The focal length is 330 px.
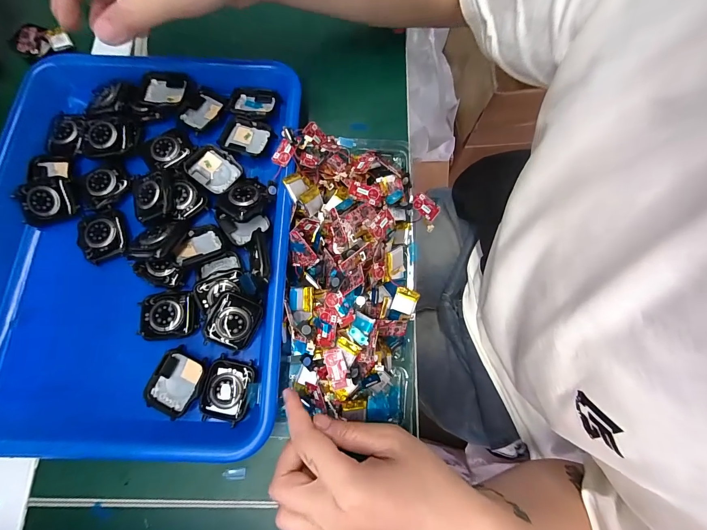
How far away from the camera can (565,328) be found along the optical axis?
22.3 cm

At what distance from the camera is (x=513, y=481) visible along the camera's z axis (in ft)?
0.85

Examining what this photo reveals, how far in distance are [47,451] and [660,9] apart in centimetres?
44.4

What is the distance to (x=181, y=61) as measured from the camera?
29.8cm

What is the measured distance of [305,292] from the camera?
0.25 meters

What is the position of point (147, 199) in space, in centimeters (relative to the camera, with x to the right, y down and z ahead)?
(-16.9, -5.4, 26.7)

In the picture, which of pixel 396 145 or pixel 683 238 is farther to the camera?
pixel 396 145

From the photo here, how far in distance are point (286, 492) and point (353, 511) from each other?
45mm

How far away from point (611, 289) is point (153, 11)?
0.34 m

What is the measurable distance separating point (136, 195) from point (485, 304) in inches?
13.51

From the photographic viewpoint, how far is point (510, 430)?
1.218ft

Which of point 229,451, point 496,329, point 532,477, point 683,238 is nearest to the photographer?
point 683,238

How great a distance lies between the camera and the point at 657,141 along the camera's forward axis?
0.18 m

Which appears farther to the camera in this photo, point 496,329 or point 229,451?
point 496,329

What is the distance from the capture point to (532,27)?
0.24 m

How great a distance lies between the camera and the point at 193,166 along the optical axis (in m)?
0.28

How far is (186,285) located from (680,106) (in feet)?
1.10

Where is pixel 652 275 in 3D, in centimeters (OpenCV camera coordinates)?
(15.9, 0.6, 17.3)

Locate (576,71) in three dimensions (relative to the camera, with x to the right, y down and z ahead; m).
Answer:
(0.149, -0.129, 0.217)

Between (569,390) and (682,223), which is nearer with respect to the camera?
(682,223)

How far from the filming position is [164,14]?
222 millimetres

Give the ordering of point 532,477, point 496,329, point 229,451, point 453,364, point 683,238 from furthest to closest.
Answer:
point 453,364, point 496,329, point 532,477, point 229,451, point 683,238

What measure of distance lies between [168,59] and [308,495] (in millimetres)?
369
